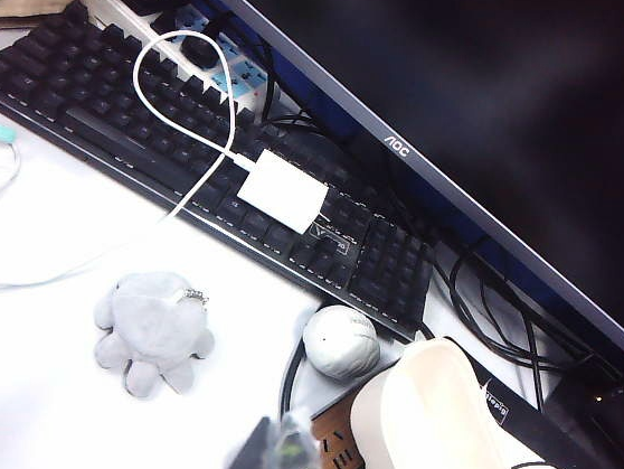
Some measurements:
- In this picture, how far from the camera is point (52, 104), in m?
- The depth is 0.411m.
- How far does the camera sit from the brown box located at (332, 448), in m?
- Roughly 0.363m.
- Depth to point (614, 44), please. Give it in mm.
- Close to 318mm.
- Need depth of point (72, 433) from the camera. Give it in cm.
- Looks like 32.2cm.
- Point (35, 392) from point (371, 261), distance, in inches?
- Straight line: 11.2in.
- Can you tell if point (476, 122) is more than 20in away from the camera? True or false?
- False.
